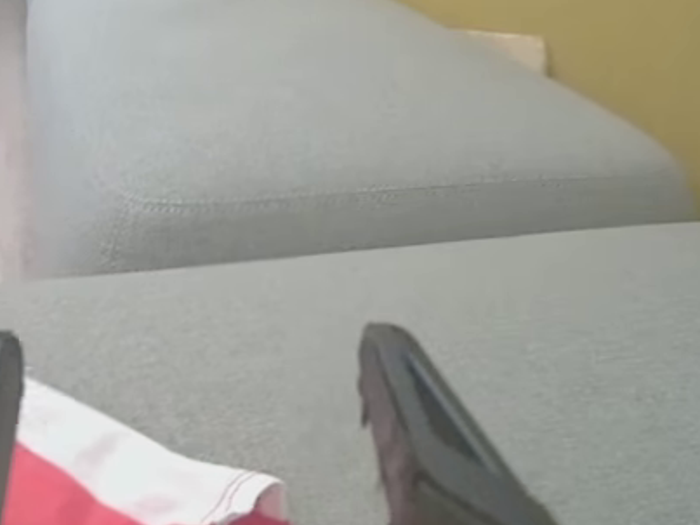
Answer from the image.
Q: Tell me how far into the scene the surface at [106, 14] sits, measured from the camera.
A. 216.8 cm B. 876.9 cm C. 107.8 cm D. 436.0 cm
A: C
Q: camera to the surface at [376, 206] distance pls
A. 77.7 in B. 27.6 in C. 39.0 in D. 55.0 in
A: B
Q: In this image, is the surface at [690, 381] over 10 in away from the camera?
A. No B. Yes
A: B
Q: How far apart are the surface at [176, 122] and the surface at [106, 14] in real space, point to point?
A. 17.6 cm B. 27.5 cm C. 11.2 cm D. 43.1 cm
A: D
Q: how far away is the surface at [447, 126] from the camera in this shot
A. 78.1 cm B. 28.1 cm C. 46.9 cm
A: A
